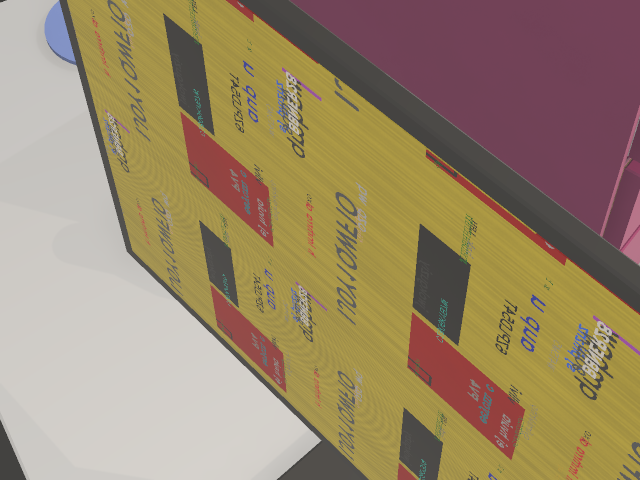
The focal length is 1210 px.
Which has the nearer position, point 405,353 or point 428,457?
point 405,353

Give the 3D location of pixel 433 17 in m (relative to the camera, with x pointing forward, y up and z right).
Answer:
(0.680, 0.125, 0.064)

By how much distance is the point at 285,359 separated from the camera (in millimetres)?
635

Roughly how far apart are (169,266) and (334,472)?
166 millimetres

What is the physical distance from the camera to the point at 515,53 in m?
0.656

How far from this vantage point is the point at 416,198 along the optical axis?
1.369 feet

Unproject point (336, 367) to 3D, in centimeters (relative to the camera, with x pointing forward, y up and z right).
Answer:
(58.2, -6.2, 0.8)

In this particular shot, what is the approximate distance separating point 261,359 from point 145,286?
190 millimetres

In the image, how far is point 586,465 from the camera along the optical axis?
44.0 cm

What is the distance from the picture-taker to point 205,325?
0.713m

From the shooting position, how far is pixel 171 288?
0.719m

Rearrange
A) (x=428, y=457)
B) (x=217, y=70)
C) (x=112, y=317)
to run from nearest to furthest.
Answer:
1. (x=217, y=70)
2. (x=428, y=457)
3. (x=112, y=317)

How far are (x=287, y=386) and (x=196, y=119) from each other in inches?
7.51

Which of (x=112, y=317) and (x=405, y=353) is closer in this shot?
(x=405, y=353)

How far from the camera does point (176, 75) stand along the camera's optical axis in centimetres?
51.6

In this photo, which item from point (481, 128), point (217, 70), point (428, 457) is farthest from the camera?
point (481, 128)

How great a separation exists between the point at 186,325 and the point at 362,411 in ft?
0.819

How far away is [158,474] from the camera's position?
29.65 inches

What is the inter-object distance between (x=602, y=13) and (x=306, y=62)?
0.761ft

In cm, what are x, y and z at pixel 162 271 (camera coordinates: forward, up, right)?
(71.2, -1.9, -9.3)

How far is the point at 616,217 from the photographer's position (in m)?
0.712

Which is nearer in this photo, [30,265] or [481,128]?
[481,128]

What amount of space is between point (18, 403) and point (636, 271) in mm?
526
